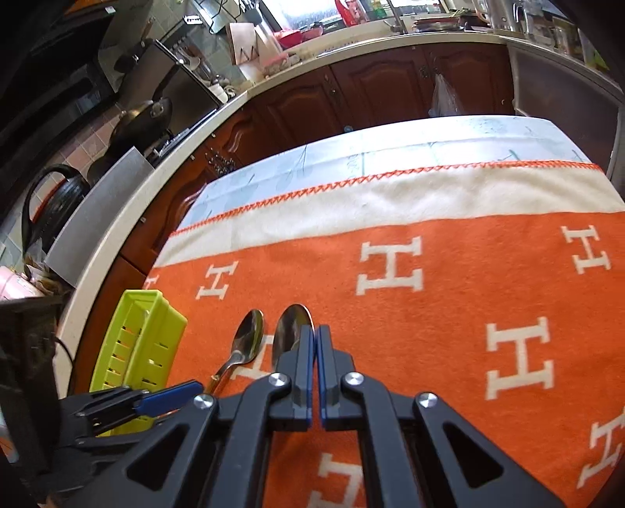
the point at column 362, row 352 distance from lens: 13.7 centimeters.
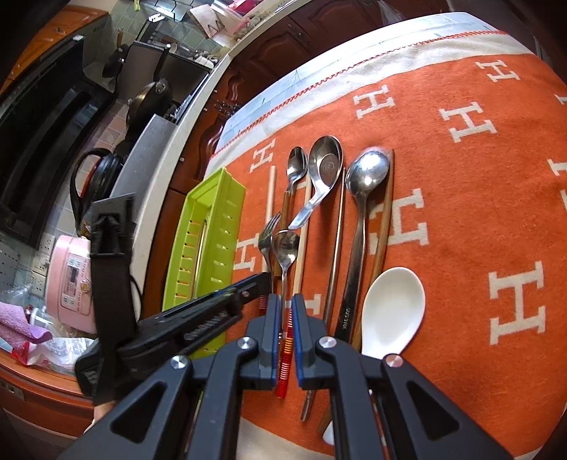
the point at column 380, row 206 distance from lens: 15.6 centimeters.
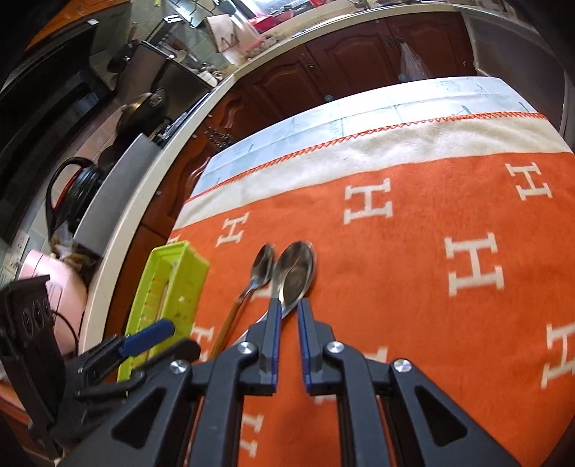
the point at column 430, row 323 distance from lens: 11.7 centimeters.
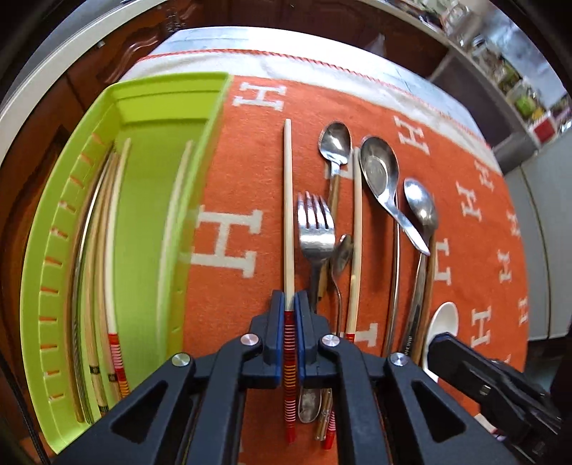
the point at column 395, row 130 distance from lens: 19.9 centimeters.
